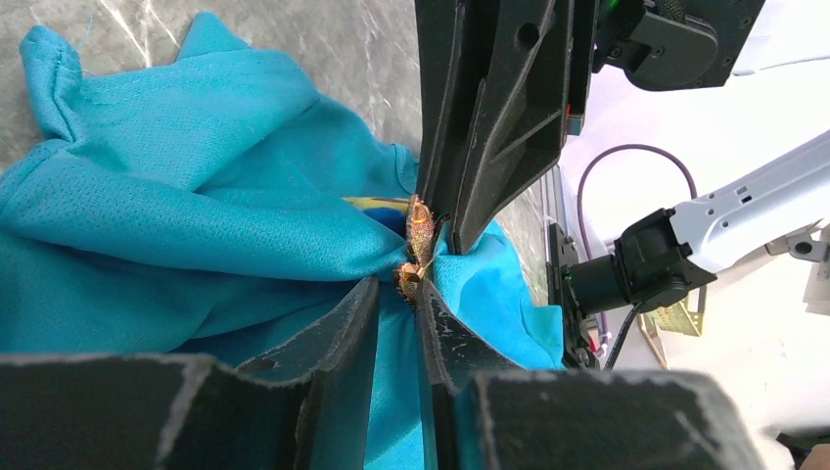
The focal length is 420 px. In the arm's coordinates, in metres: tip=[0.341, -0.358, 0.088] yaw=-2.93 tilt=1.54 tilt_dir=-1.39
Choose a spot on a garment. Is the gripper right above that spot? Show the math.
Garment: at (188, 242)
Going straight down, the gripper lands at: (396, 287)
Offset right in the picture ≈ -0.063 m
Offset up in the picture ≈ -0.004 m
Picture right, in the arm's axes = (cos(yaw), sin(yaw)) = (cos(-2.93), sin(-2.93)) = (-0.978, -0.210)
Picture up, in the arm's axes = (-sin(yaw), cos(yaw)) = (0.210, -0.978)
Move = offset right × picture right + offset up × picture up = -0.063 × (-0.978, -0.210) + (-0.004) × (0.210, -0.978) = (0.061, 0.017) m
Target = tip + move = (0.341, -0.358) + (0.061, 0.017) = (0.402, -0.341) m
Length of the move = √(0.061² + 0.017²) = 0.063 m
Lined up (within 0.02 m)? 0.063 ≥ 0.02, so no
